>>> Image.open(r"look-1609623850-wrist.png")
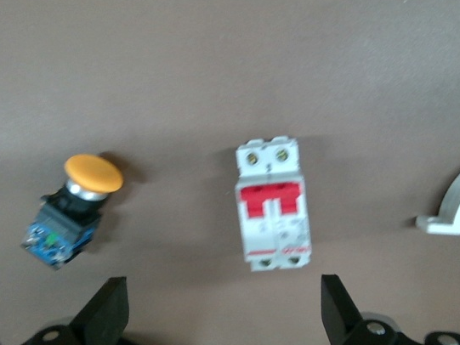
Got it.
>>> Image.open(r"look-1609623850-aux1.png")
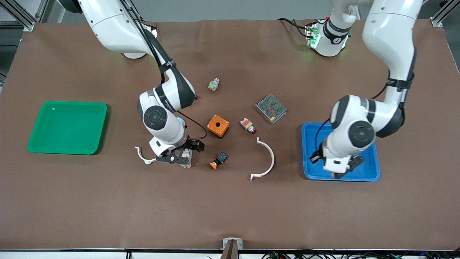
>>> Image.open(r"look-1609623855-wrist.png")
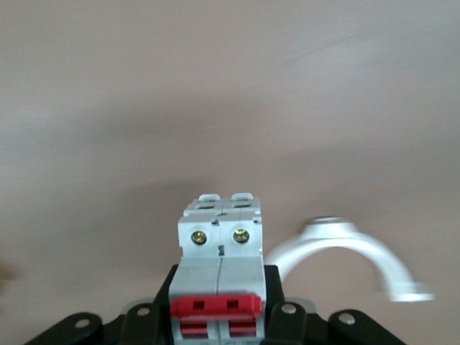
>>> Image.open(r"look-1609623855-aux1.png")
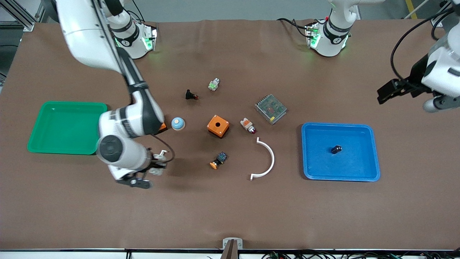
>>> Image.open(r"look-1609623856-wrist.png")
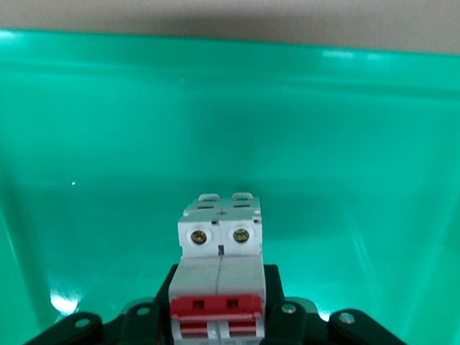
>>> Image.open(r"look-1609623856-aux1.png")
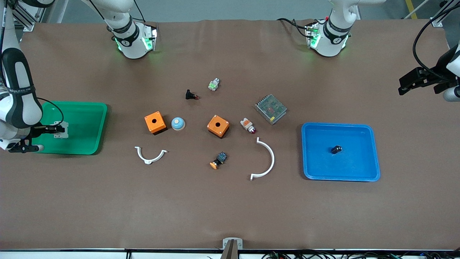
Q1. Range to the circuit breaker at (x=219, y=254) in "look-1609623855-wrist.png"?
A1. 14.3 cm.

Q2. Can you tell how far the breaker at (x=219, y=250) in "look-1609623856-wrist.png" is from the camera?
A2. 14.5 cm.

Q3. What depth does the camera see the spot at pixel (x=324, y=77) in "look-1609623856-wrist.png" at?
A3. 14.9 cm.

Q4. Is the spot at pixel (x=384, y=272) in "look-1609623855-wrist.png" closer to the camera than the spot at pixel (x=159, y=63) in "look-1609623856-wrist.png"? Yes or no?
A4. No.

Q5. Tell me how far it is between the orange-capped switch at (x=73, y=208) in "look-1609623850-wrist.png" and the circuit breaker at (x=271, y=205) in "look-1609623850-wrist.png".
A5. 14.4 cm.

